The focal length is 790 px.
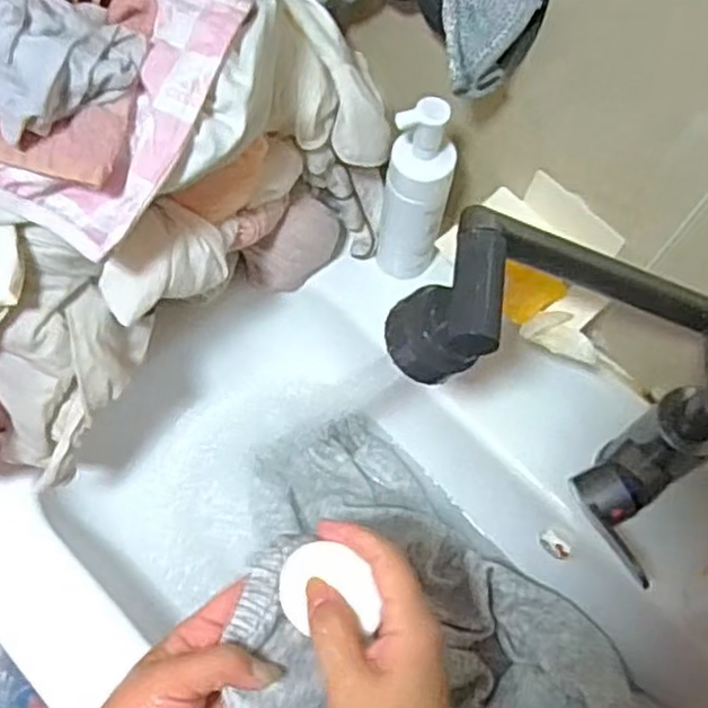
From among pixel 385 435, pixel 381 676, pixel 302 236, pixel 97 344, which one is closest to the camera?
pixel 381 676

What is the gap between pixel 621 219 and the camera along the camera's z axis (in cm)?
54.5

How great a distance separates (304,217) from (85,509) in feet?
0.95

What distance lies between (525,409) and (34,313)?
0.37 m

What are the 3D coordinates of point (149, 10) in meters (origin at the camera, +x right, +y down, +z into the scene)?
(-0.114, -0.189, 0.442)

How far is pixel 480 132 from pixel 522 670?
39.9 centimetres

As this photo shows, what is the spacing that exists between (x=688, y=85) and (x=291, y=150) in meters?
0.25

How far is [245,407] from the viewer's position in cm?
69.1

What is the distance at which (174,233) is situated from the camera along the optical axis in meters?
0.49

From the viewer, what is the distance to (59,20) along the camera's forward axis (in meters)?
0.41

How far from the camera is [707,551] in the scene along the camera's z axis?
582 millimetres

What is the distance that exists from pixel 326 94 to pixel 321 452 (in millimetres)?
292

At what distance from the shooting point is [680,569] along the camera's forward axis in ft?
1.90

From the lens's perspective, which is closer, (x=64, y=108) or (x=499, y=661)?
(x=64, y=108)

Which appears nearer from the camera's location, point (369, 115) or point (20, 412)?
point (20, 412)

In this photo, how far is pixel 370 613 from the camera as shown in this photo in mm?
432

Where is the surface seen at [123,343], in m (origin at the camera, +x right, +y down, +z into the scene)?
(-0.153, -0.007, 0.516)

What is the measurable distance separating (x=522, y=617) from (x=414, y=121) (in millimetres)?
375

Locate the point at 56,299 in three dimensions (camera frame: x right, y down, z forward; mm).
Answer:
(-178, -33, 465)

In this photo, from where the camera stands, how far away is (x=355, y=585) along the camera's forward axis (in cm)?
43.7

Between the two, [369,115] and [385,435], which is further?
[385,435]

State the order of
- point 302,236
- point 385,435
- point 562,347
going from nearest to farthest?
point 562,347 < point 302,236 < point 385,435

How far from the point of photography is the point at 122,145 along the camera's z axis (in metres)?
0.42
